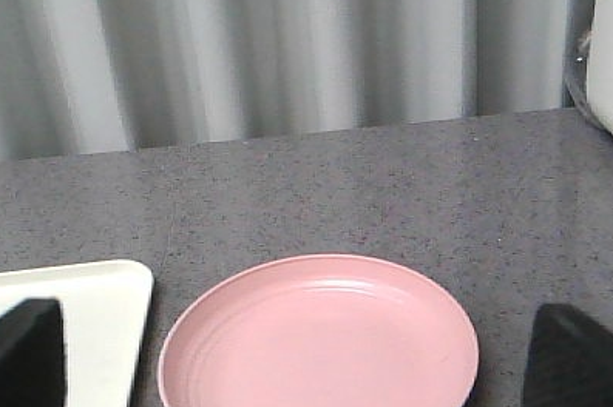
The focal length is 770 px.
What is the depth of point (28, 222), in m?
0.703
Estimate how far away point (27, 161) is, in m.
0.827
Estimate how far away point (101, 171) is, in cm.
78.6
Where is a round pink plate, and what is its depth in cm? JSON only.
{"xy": [318, 367], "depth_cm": 49.0}
